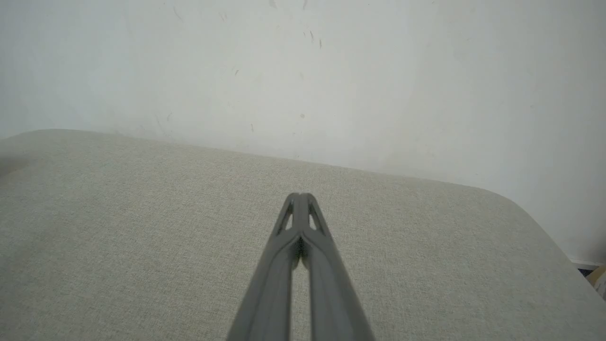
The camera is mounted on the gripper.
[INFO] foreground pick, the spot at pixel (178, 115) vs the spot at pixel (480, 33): the spot at pixel (480, 33)
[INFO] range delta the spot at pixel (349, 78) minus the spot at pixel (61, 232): 22.3 cm
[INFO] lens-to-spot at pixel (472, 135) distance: 50.0 cm
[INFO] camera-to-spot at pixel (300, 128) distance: 56.9 cm
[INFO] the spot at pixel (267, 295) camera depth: 6.1 cm
